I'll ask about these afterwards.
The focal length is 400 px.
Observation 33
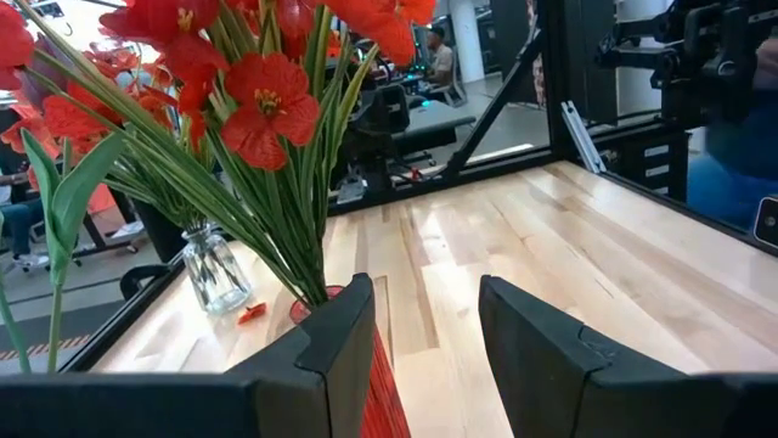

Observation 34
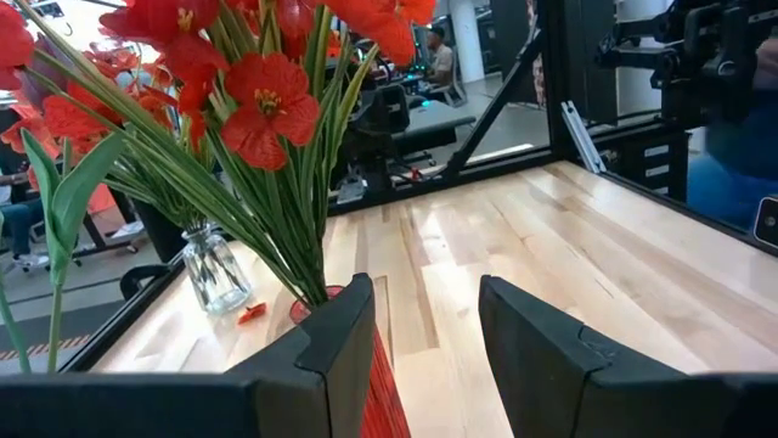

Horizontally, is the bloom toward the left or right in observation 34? left
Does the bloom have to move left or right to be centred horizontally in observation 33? right
